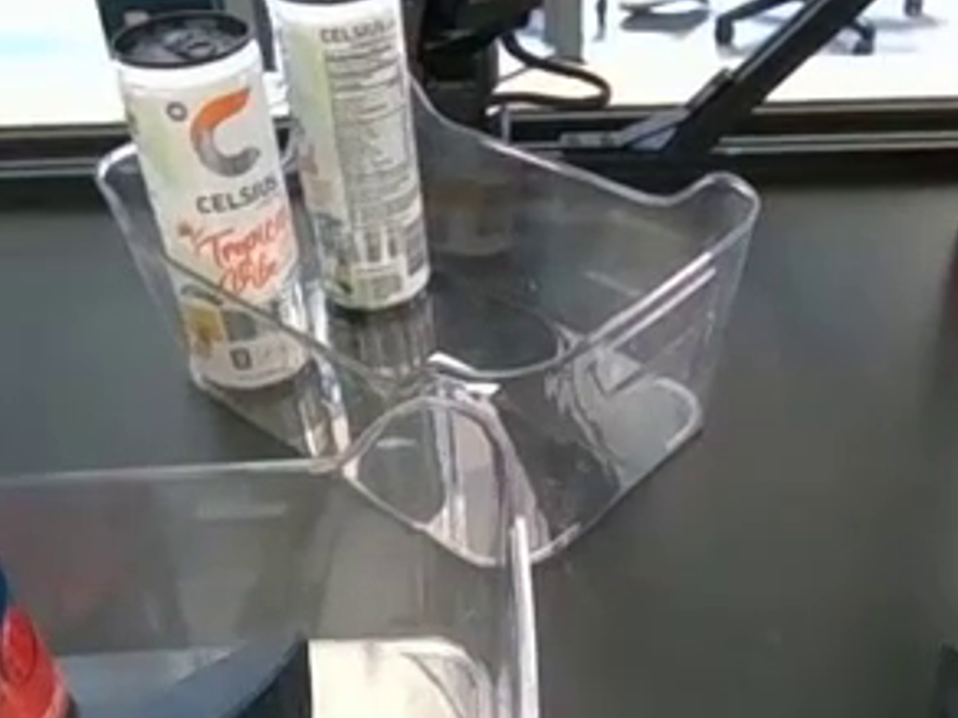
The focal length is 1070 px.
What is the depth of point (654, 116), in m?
0.66
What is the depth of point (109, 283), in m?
0.59
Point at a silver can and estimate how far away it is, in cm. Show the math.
Pixel: (185, 54)
Edge pixels: (177, 13), (260, 384)
Apparent span = √((260 - 177)² + (384 - 13)²) = 380 px
Real span ≈ 16.0 cm
Depth = focal length · real span / apparent span = 1070 · 16.0 / 380 = 45.1 cm
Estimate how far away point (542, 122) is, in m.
0.68
